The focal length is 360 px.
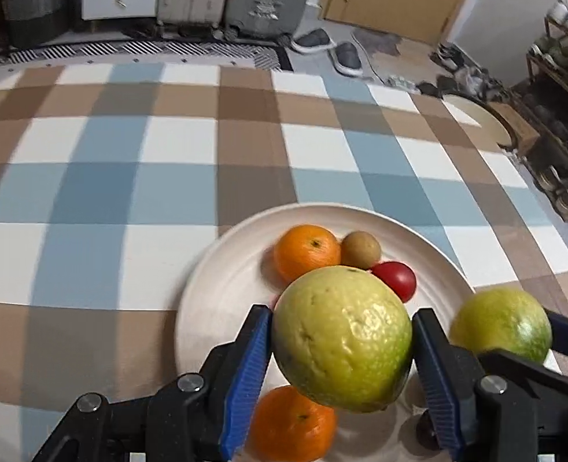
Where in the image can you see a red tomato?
(394, 278)

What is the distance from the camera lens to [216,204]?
0.27 m

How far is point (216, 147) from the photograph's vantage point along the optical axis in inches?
11.99

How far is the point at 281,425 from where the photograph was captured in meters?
0.14

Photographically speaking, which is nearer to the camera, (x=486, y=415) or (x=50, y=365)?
(x=486, y=415)

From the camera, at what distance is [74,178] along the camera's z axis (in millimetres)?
250

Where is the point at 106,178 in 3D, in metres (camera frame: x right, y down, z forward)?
(-0.143, -0.040, 0.258)

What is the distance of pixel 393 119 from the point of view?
403 mm

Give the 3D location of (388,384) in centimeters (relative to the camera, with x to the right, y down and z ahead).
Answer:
(3.0, 4.7, 9.8)

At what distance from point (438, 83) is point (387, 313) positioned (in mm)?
1890

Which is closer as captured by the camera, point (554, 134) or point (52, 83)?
point (52, 83)

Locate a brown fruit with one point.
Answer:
(360, 249)

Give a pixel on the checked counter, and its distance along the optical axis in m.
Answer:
(63,184), 0.245 m

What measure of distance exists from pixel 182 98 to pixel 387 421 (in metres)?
0.34

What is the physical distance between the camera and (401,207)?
0.31 meters

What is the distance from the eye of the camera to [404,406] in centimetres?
19.0

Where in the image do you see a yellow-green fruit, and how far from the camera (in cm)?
(342,338), 9.7 cm

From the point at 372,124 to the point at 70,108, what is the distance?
331 millimetres

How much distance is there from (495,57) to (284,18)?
1366mm

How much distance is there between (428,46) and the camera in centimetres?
210.4

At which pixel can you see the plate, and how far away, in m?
(214, 288), 0.204 m

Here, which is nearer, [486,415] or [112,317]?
[486,415]
